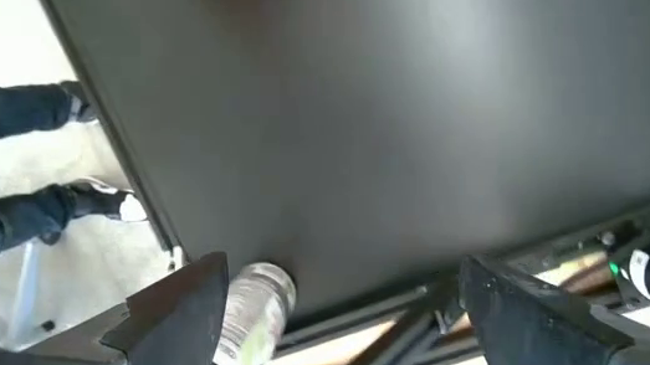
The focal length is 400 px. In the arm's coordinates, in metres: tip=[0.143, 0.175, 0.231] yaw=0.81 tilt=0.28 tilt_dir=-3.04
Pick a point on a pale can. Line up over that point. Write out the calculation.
Pale can: pixel (252, 314)
Where the gripper would land: (376, 174)
Offset right in the image ≈ -0.076 m
Offset up in the image ≈ -0.088 m
Image right, in the arm's axes = (cos(yaw), sin(yaw)) = (cos(0.81), sin(0.81)) = (0.689, 0.724)
Image up, in the arm's axes = (-sin(yaw), cos(yaw)) = (-0.724, 0.689)
Move = offset right * image right + offset up * image up = -0.076 * (0.689, 0.724) + (-0.088) * (-0.724, 0.689) = (0.011, -0.116) m
New position = tip + move = (0.143, 0.175) + (0.011, -0.116) = (0.154, 0.059) m
Distance to move = sqrt(0.011^2 + (-0.116)^2) = 0.117 m
Lined up to begin with (within 0.02 m)? 0.117 >= 0.02, so no
